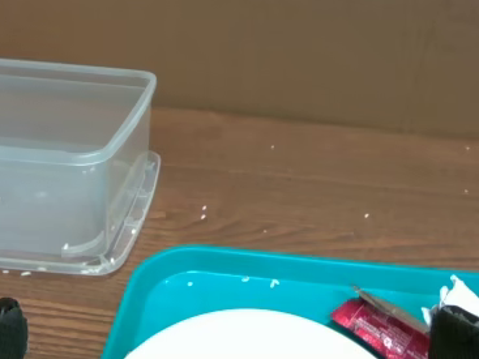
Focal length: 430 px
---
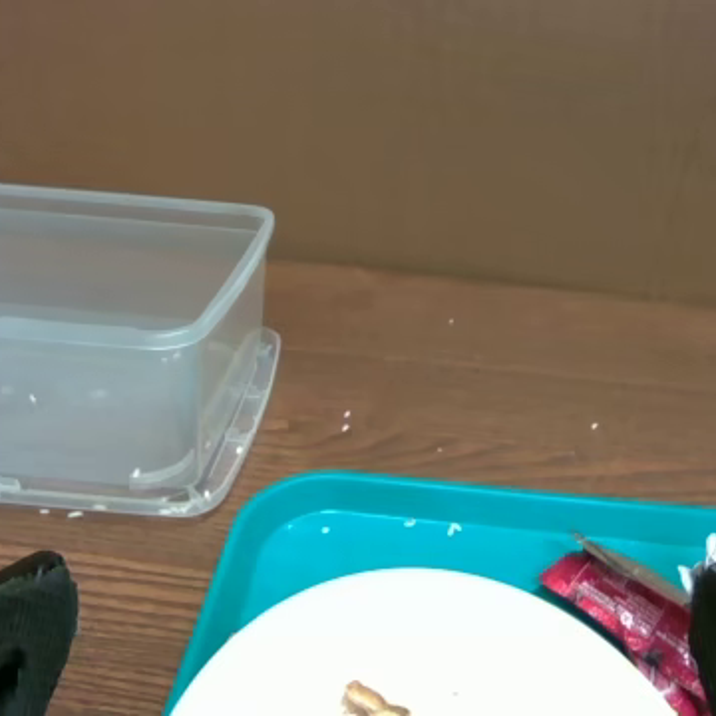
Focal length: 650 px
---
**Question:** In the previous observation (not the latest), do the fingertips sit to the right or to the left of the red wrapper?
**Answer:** left

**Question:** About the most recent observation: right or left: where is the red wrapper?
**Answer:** right

